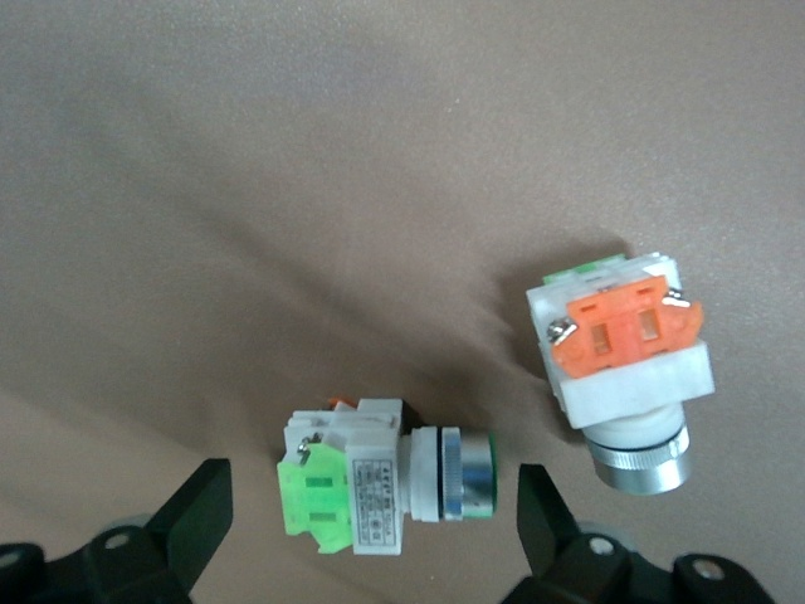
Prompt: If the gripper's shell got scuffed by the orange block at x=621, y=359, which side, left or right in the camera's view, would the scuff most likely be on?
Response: right

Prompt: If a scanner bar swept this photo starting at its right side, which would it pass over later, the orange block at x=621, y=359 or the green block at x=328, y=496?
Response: the green block

